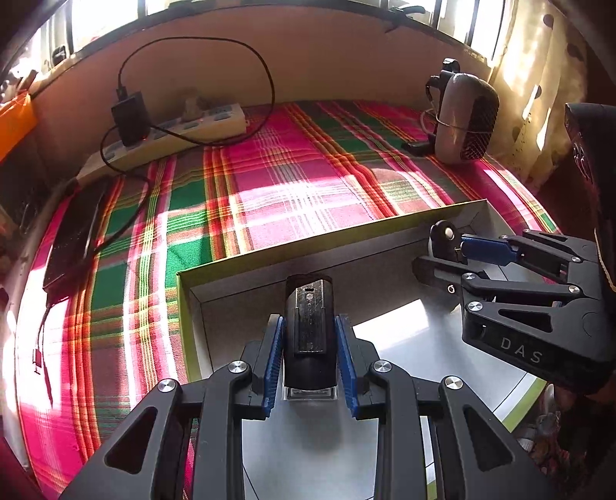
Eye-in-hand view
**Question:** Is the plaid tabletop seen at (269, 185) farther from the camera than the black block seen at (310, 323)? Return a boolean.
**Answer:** true

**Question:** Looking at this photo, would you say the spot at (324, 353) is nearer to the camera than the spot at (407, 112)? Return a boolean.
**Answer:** true

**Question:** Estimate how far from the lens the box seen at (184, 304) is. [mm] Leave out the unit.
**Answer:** 107

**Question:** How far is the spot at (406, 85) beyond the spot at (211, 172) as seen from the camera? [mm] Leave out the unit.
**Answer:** 165

